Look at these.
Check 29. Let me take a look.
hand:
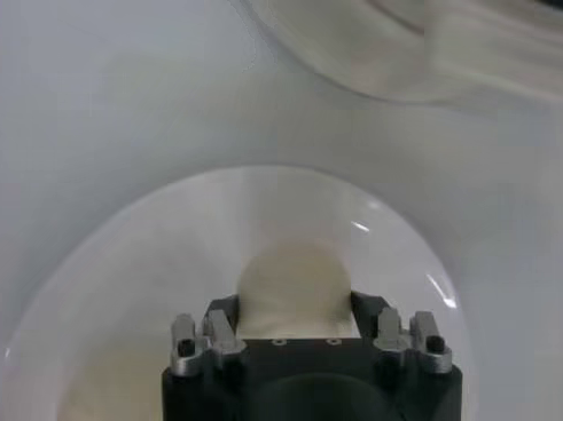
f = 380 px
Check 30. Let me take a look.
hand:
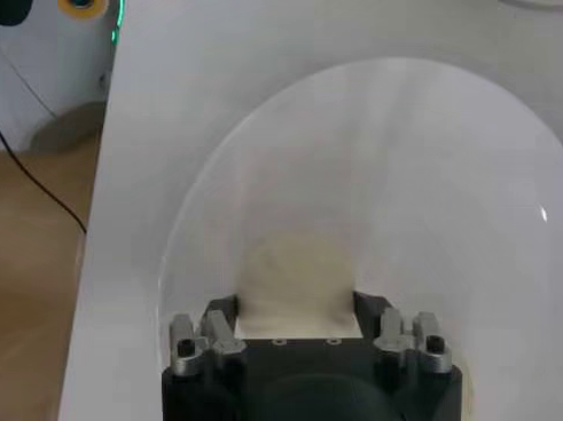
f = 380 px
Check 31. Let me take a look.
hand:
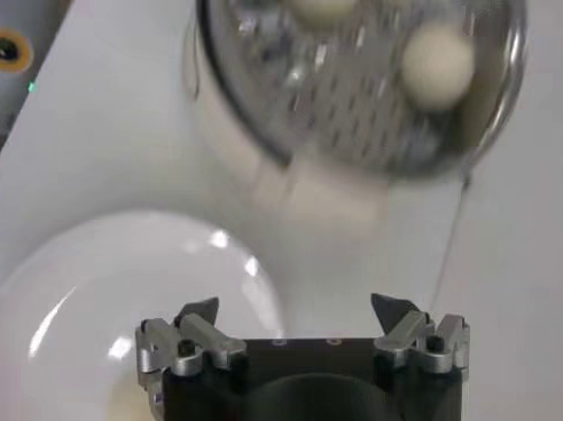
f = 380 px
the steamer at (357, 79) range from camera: 364 millimetres.
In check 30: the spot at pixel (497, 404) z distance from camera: 271 millimetres.
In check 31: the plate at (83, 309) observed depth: 386 millimetres.
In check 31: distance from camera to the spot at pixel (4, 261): 366 millimetres.
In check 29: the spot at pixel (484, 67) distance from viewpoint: 163 millimetres.
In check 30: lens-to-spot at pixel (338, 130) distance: 237 millimetres.
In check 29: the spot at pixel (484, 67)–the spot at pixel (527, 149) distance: 220 millimetres.
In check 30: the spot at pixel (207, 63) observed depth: 235 millimetres.
